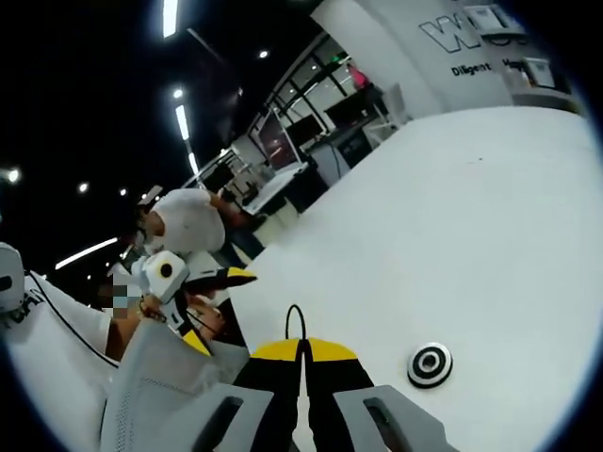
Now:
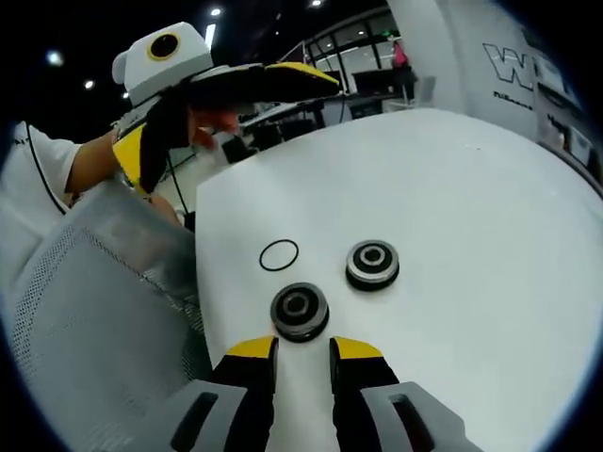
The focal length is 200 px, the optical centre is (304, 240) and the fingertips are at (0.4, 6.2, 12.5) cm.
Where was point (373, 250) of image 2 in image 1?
[428, 355]
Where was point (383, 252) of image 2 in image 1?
[437, 355]
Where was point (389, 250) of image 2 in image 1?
[441, 351]
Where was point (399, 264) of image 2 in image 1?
[452, 358]
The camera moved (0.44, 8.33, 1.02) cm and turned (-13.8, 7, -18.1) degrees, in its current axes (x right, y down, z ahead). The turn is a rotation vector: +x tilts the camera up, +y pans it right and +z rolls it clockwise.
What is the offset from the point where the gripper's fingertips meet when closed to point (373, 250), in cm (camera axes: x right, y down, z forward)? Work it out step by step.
In image 1: (428, 355)
Lens distortion: too large to triangulate
Depth ≈ 15.1 cm
Right of the camera ≈ 5.5 cm
Down from the camera ≈ 0.7 cm
From the fingertips = (right, down, depth) - fingertips = (5.5, 0.7, 15.1) - (0.4, 6.2, 12.5) = (5.1, -5.5, 2.6) cm
Between the fingers? no
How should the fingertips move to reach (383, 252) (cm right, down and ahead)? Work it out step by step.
In image 1: (437, 355)
Lens distortion: too large to triangulate
Depth ≈ 14.5 cm
Right of the camera ≈ 6.1 cm
Down from the camera ≈ 0.9 cm
From the fingertips = (right, down, depth) - fingertips = (6.1, 0.9, 14.5) - (0.4, 6.2, 12.5) = (5.7, -5.3, 2.0) cm
Between the fingers? no
